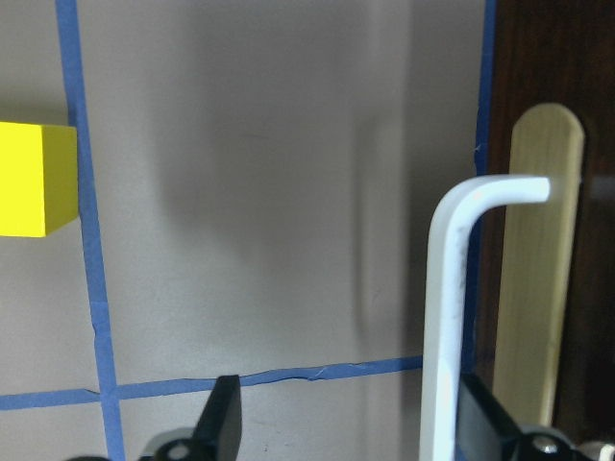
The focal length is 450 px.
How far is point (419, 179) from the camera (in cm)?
28.6
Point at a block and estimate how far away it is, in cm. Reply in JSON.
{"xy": [39, 204], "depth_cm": 20.2}
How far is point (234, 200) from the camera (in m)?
0.267
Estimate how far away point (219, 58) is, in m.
0.248
